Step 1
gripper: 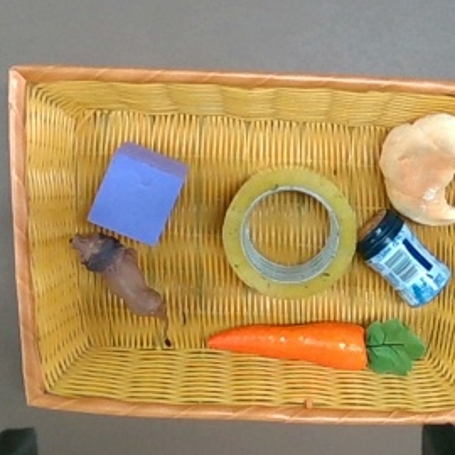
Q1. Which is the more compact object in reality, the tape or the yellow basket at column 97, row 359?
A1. The tape

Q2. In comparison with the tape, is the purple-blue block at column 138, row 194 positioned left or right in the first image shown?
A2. Left

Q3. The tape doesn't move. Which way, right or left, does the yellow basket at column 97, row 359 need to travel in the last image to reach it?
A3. Right

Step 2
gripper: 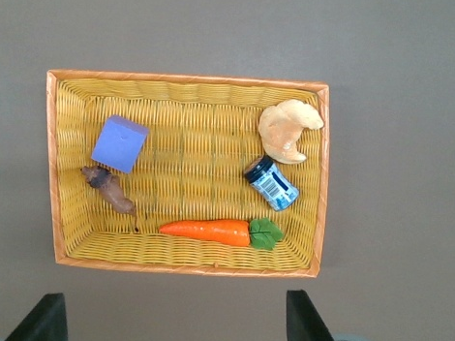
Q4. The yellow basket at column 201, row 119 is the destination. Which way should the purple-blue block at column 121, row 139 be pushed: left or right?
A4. Right

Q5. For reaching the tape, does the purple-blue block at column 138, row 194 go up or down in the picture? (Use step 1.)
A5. Down

